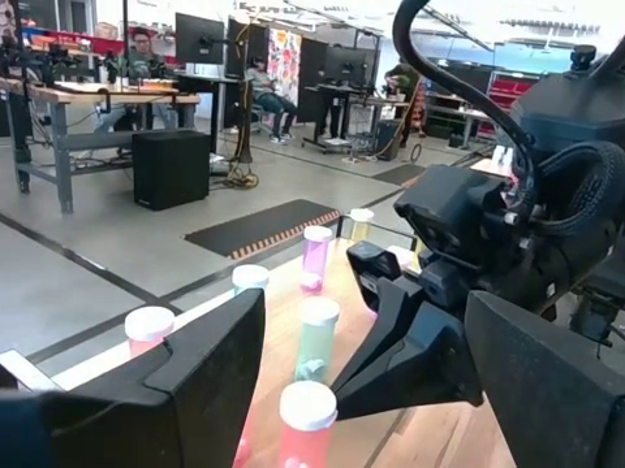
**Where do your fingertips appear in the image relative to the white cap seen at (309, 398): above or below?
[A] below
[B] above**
B

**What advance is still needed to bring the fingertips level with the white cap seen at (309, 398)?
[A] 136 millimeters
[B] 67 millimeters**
B

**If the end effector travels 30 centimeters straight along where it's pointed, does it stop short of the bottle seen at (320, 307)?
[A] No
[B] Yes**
A

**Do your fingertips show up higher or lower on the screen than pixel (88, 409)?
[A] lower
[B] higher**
B

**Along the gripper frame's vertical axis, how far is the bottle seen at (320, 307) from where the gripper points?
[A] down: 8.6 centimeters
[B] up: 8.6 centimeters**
A

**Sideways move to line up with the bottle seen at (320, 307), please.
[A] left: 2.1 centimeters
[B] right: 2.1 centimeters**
A

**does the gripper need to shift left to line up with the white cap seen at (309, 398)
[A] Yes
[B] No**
A

